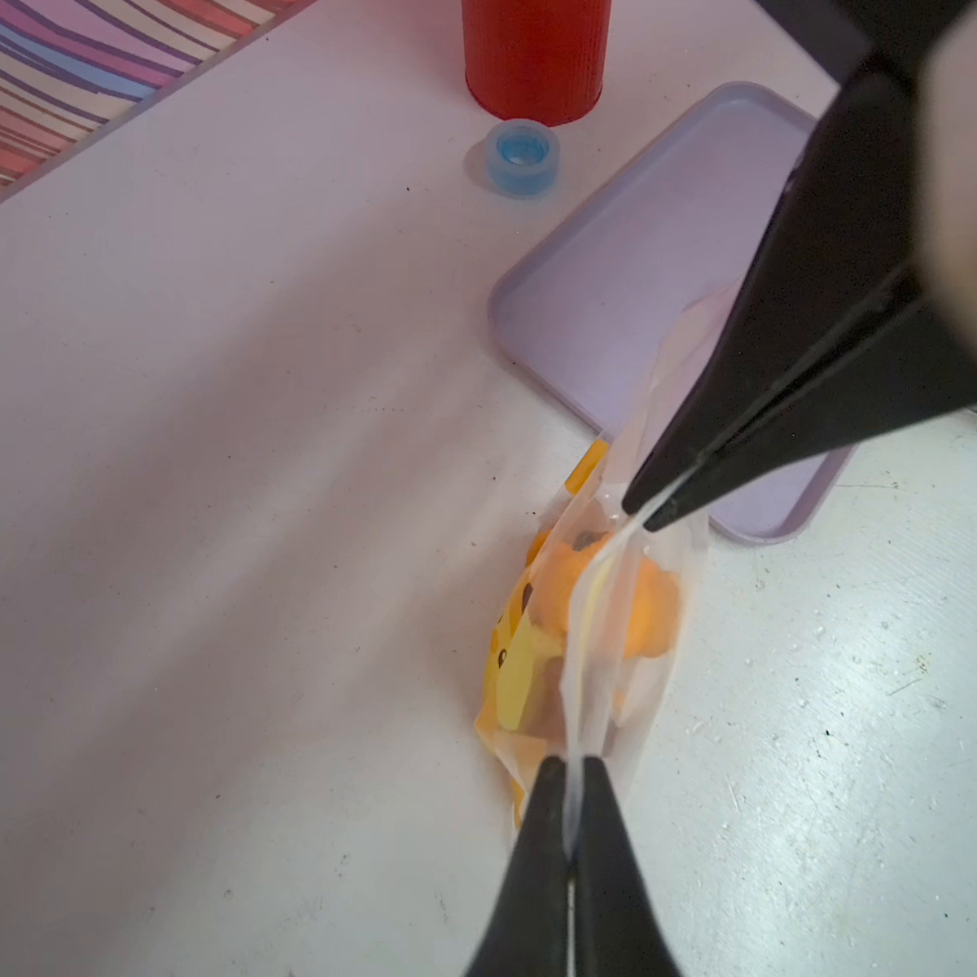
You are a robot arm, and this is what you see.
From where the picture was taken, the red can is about thirty-seven centimetres away.
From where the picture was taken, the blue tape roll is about thirty-eight centimetres away.
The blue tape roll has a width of five centimetres.
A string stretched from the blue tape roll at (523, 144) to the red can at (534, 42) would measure six centimetres.
